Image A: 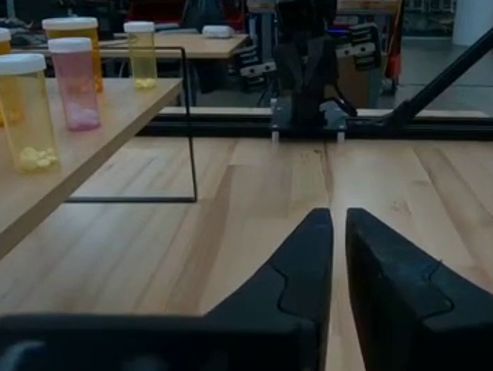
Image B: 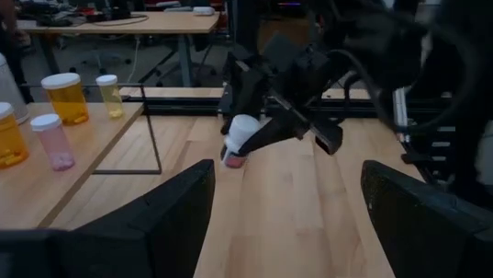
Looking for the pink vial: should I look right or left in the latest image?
left

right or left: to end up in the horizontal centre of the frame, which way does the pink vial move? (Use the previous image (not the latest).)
right

